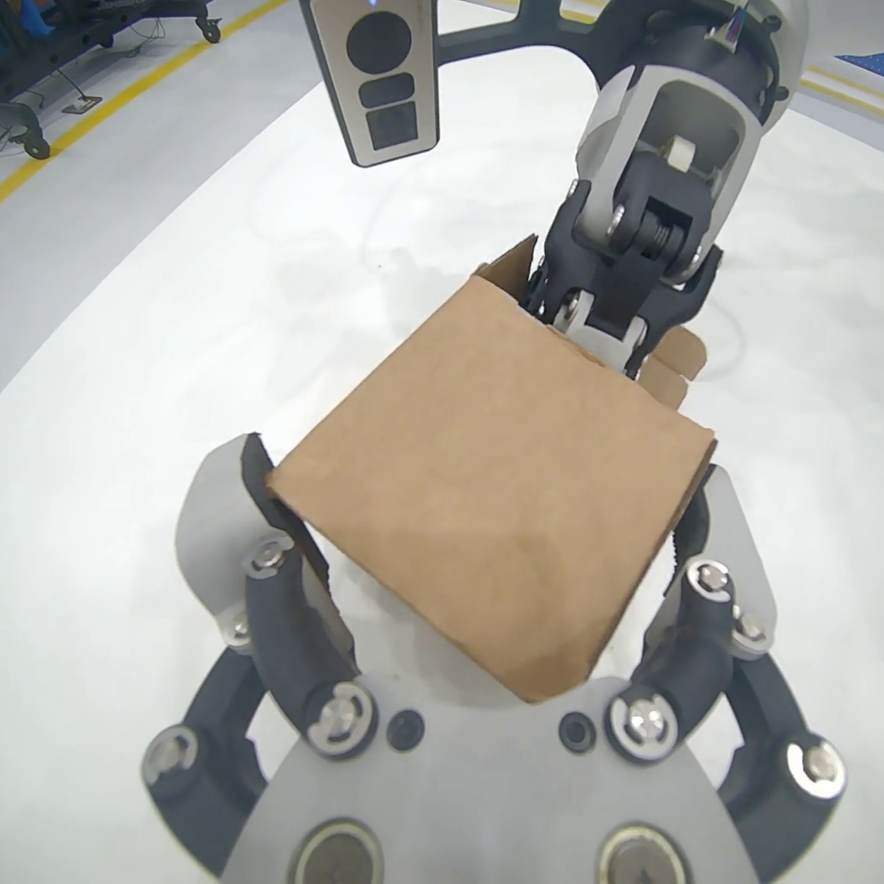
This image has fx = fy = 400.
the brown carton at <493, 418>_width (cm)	8
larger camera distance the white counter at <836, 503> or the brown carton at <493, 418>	white counter
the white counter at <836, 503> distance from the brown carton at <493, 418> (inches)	8
